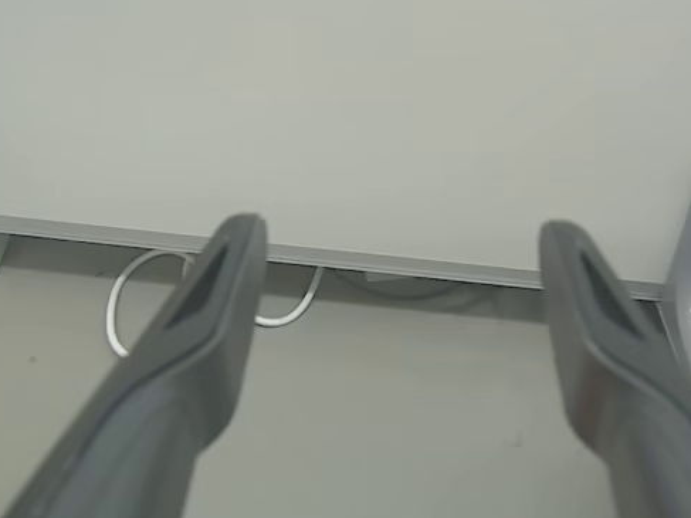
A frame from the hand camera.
distance camera to pixel (x=205, y=4): 51 centimeters
pixel (x=34, y=73) range from camera: 57 centimeters
Euclidean pixel (x=250, y=141)–pixel (x=671, y=389): 52 centimeters
